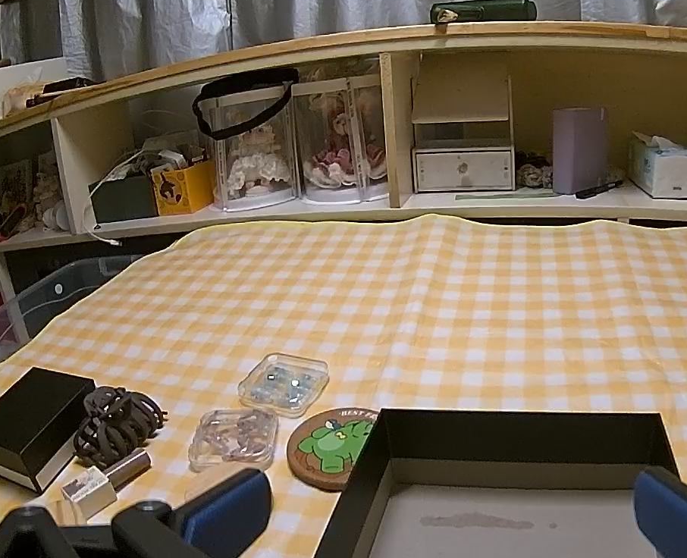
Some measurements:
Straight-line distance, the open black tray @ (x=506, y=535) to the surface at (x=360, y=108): 73.9 cm.
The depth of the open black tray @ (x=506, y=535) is 33.2 cm.
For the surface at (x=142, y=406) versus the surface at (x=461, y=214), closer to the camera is the surface at (x=142, y=406).
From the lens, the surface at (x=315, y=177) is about 99.8 cm away.
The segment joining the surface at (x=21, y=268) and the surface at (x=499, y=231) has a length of 114.9 cm.
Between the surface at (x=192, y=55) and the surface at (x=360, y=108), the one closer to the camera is the surface at (x=360, y=108).
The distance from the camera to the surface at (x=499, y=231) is 79.4 cm.
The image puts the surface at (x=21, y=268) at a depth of 126.4 cm.
